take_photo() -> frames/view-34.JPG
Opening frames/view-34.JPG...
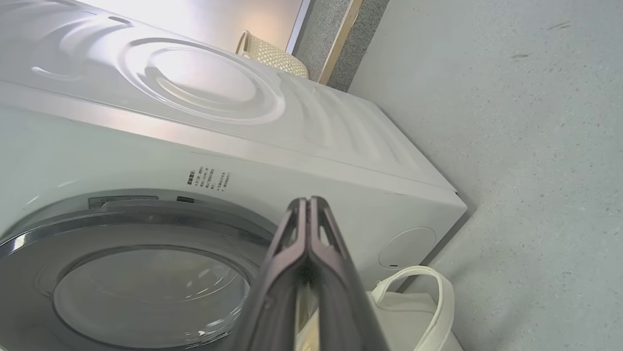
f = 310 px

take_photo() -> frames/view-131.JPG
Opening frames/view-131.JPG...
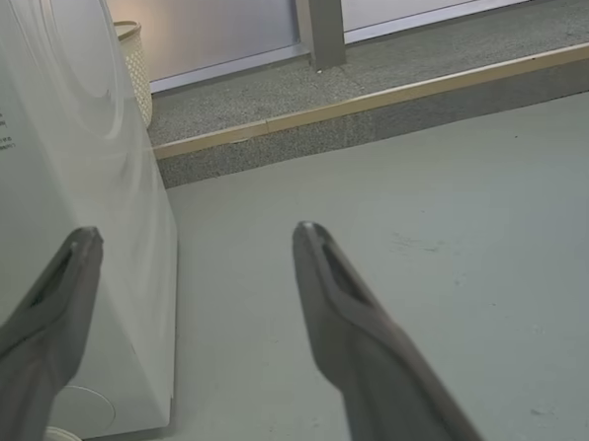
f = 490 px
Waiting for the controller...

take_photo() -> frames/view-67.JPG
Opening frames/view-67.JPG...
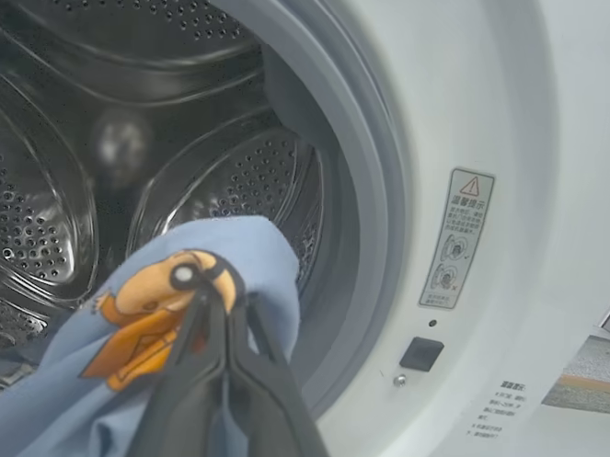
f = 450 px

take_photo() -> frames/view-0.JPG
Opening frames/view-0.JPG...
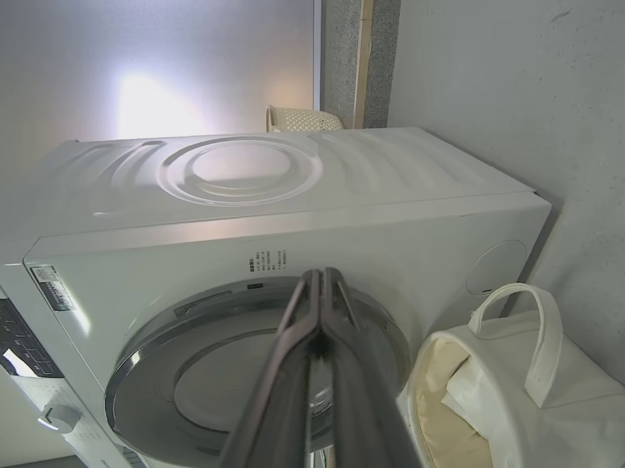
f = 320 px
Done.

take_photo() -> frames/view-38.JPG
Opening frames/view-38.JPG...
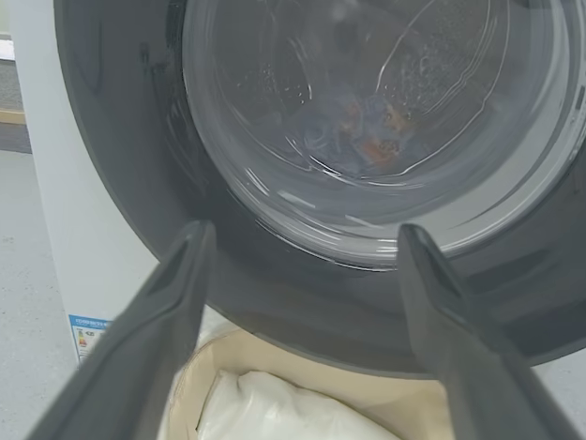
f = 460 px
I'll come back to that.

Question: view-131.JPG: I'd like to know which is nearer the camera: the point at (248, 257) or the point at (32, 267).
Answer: The point at (32, 267)

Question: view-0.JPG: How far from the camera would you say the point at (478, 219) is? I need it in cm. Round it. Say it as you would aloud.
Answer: Forty-seven centimetres

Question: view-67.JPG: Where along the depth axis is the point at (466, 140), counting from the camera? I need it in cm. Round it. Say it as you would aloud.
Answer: Twenty-five centimetres

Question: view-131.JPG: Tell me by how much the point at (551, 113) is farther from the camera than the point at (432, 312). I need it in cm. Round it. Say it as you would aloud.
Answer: Forty-five centimetres

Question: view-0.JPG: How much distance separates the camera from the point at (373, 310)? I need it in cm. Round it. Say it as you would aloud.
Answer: Forty-seven centimetres

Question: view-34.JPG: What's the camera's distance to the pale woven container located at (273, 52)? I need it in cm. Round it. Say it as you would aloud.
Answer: One hundred four centimetres

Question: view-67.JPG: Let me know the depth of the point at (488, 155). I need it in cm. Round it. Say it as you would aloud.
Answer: Twenty-five centimetres

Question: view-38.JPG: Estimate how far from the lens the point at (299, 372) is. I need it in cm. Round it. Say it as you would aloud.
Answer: Fifty-seven centimetres

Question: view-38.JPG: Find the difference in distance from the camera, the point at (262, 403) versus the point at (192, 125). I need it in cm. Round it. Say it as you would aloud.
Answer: Eleven centimetres

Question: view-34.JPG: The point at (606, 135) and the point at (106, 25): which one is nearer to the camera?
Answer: The point at (606, 135)

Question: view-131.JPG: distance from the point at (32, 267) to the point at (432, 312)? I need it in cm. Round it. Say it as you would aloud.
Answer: Fifty-nine centimetres

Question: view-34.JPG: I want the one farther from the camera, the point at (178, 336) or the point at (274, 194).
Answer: The point at (178, 336)

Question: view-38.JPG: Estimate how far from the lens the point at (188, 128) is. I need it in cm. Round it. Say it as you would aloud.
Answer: Forty-four centimetres

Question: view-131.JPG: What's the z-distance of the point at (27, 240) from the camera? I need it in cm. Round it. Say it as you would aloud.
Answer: Forty-four centimetres

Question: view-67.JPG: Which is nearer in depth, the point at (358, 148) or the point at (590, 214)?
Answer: The point at (358, 148)

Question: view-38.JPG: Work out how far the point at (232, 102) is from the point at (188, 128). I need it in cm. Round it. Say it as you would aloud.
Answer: Five centimetres

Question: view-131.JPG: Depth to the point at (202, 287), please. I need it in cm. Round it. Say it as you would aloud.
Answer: Ninety-one centimetres

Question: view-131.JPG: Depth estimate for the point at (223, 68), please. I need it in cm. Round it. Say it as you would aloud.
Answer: One hundred forty centimetres

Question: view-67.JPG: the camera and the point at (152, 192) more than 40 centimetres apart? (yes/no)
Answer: Yes

